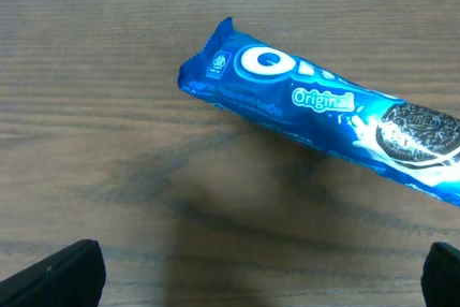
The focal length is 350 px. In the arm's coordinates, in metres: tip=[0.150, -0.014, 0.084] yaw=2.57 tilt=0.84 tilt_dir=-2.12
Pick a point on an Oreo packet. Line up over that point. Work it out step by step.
Oreo packet: at (440, 154)
Where the gripper would land: (260, 270)
Offset right in the picture ≈ 0.087 m
Offset up in the picture ≈ 0.052 m
Picture right, in the arm's axes = (cos(yaw), sin(yaw)) = (cos(2.57), sin(2.57)) = (-0.841, 0.541)
Picture up, in the arm's axes = (-sin(yaw), cos(yaw)) = (-0.541, -0.841)
Move = offset right × picture right + offset up × picture up = 0.087 × (-0.841, 0.541) + 0.052 × (-0.541, -0.841) = (-0.101, 0.003) m
Goal = tip + move = (0.150, -0.014) + (-0.101, 0.003) = (0.049, -0.011) m
Distance to move = √((-0.101)² + 0.003²) = 0.101 m
Lined up already (within 0.02 m)? 0.101 ≥ 0.02, so no
